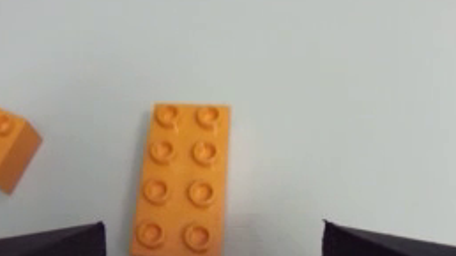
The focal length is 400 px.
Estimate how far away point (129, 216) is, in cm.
15.8
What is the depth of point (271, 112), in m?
0.180
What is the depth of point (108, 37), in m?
0.209
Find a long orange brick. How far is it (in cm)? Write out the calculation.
Position in the image: (182, 179)
Endpoints: (140, 181), (224, 187)
Span in pixels = √((224 − 140)² + (187 − 181)²) = 84 px
Real span ≈ 3.0 cm
Depth = focal length × real span ÷ span in pixels = 400 × 3.0 ÷ 84 = 14.3 cm
